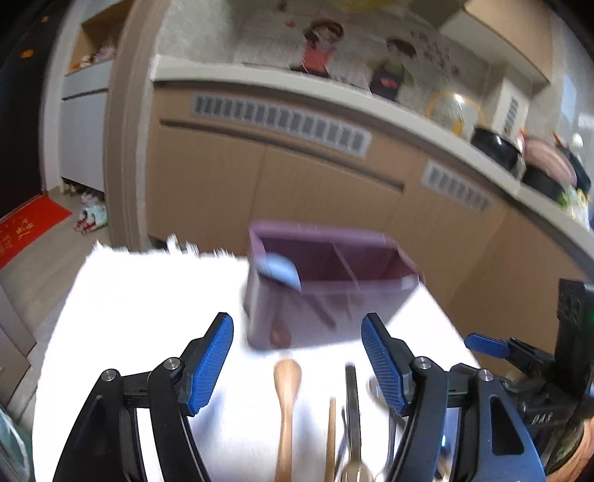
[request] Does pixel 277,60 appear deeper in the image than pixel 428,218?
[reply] yes
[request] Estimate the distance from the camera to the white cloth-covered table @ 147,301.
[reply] 0.232 m
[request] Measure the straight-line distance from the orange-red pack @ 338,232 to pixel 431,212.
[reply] This image doesn't seem to have an orange-red pack in it.
